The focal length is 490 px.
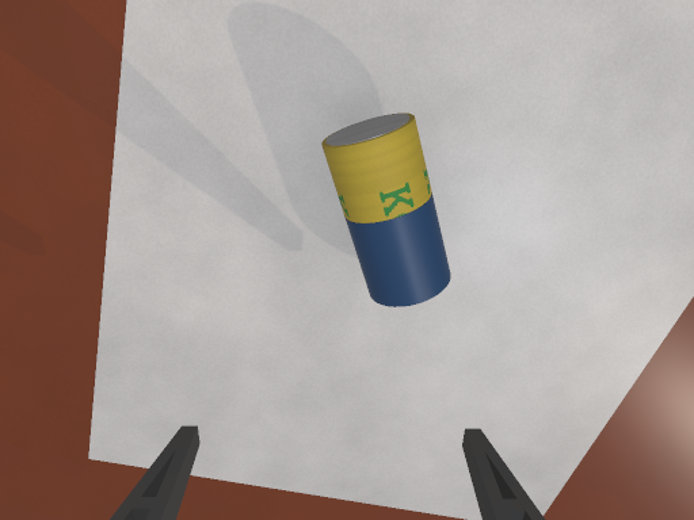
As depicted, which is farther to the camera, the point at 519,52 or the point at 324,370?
the point at 324,370

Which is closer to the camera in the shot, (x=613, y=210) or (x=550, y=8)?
(x=550, y=8)

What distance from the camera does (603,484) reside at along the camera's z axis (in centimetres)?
21.8

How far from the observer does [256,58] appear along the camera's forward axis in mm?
135

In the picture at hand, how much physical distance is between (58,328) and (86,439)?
53 millimetres

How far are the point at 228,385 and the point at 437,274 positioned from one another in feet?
0.308

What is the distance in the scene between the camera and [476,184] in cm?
15.3

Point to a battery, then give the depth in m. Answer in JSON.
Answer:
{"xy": [389, 209], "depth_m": 0.128}

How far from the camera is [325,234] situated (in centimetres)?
15.9

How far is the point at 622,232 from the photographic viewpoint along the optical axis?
0.163m

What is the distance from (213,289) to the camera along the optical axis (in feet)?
0.544

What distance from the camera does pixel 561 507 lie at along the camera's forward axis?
0.224 m

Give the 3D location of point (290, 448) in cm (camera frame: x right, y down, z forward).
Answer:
(-2.3, 7.8, 20.0)

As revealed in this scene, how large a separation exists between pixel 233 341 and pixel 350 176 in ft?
0.270

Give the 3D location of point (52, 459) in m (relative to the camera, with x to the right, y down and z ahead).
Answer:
(-0.119, 0.081, 0.198)

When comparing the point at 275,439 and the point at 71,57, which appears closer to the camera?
the point at 71,57

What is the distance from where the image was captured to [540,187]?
154 millimetres
